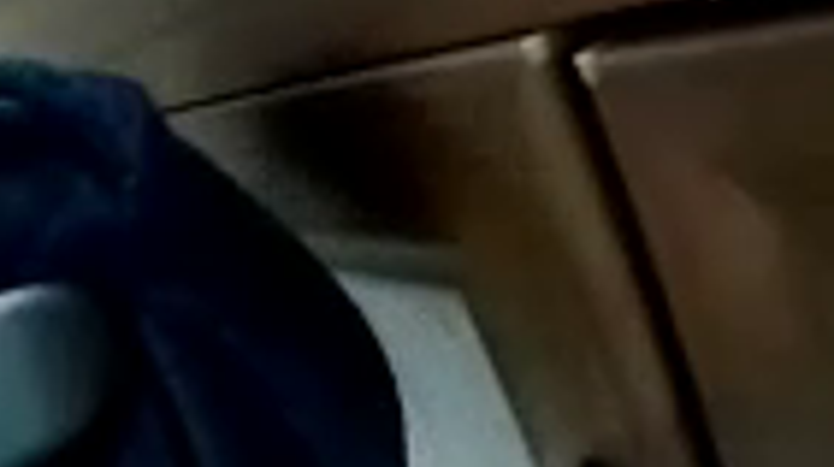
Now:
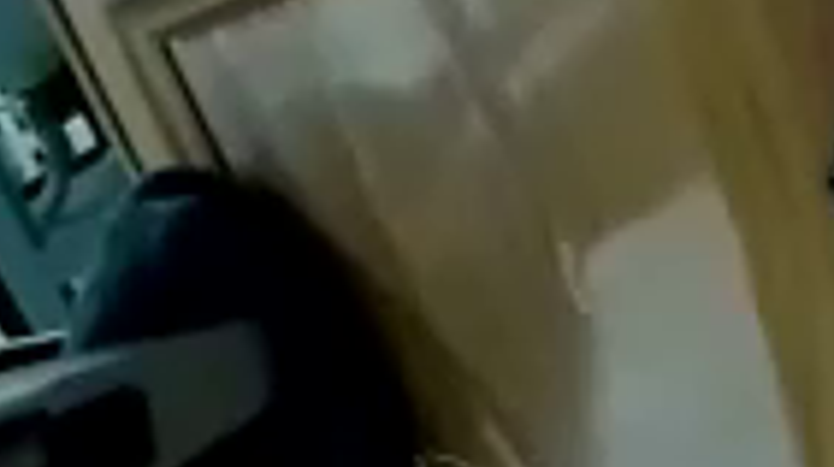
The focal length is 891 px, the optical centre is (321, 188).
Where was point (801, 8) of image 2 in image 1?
[555, 414]
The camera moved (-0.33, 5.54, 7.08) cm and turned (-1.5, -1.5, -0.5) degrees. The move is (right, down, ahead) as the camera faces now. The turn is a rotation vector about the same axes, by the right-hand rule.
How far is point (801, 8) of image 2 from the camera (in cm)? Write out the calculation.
In image 1: (555, 414)
Lens distortion: too large to triangulate
Depth ≈ 8.4 cm
